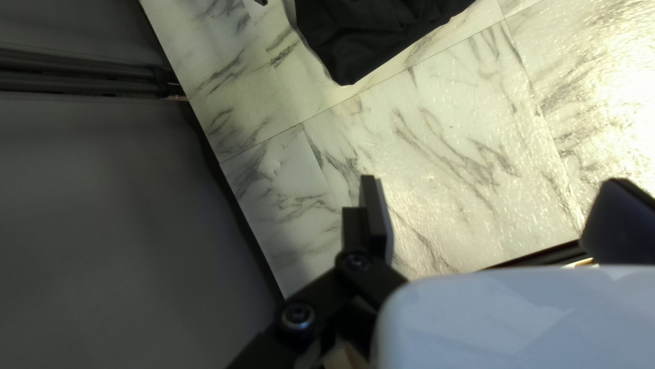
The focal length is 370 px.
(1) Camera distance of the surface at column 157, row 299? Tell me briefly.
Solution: 43.2 cm, roughly.
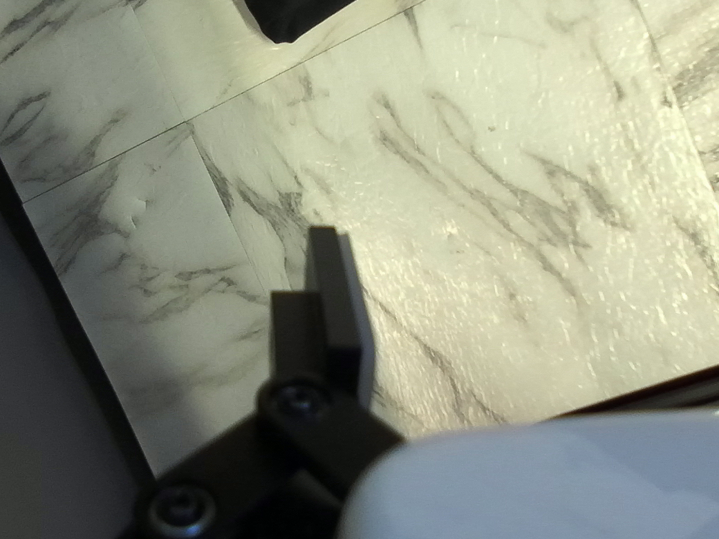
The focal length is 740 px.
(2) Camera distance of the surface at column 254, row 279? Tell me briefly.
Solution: 57.3 cm, roughly.
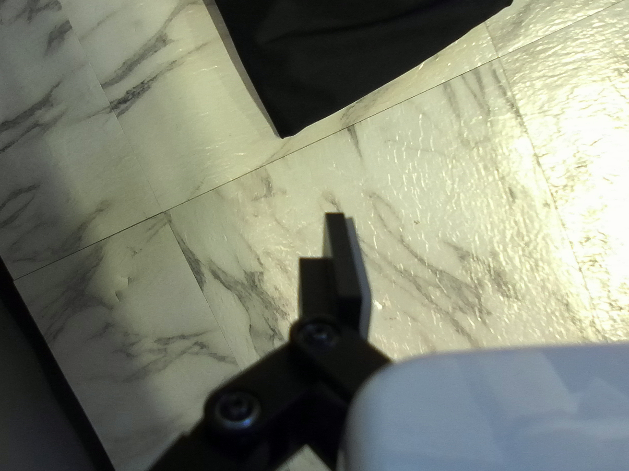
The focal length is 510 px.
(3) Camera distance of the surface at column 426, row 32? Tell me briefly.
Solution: 40.6 cm, roughly.
